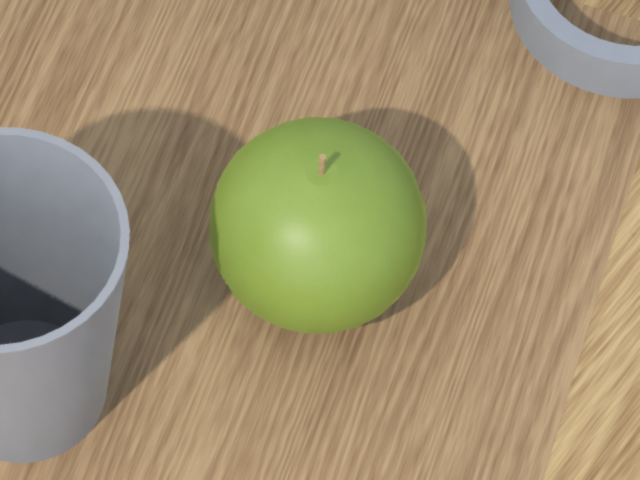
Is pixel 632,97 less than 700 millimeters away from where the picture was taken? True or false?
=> false
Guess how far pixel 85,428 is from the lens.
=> about 781 millimeters
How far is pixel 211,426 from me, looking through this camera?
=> about 793 millimeters
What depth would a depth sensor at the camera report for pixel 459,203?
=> about 846 millimeters
